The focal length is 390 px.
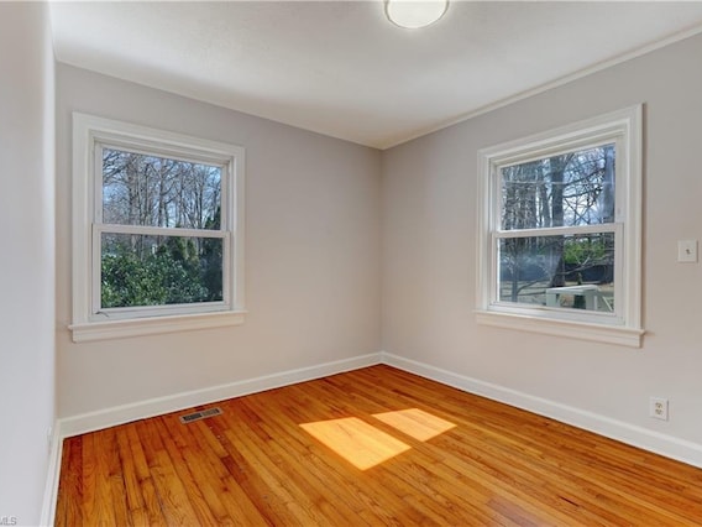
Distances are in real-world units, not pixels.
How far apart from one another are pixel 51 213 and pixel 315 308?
2247 millimetres

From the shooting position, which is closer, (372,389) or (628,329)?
(628,329)

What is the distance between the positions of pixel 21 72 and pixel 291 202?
7.95 feet

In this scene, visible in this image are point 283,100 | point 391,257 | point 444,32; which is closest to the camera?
point 444,32

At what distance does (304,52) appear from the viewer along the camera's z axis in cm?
242

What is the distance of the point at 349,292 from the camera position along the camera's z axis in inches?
162

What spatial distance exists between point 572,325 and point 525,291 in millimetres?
510

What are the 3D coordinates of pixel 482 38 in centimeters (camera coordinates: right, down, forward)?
(78, -132, 226)

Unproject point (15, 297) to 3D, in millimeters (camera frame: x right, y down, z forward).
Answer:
(-996, 101, 1165)

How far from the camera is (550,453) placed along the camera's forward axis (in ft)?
7.60

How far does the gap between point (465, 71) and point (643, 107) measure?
1.12 m

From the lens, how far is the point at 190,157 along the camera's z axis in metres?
3.16

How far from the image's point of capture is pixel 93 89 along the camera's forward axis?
8.78 feet

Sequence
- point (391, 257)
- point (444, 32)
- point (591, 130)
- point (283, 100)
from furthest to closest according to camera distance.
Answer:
point (391, 257), point (283, 100), point (591, 130), point (444, 32)

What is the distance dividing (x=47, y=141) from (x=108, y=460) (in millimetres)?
1798

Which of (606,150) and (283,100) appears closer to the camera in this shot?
(606,150)

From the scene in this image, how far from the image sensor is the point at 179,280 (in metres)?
3.15

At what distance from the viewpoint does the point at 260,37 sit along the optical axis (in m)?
2.27

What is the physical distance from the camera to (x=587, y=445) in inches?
94.6

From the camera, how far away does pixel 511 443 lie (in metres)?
2.45

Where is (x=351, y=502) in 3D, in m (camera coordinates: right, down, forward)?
(0.00, 1.17, 1.89)

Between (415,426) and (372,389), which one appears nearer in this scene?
(415,426)

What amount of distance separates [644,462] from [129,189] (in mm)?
3820
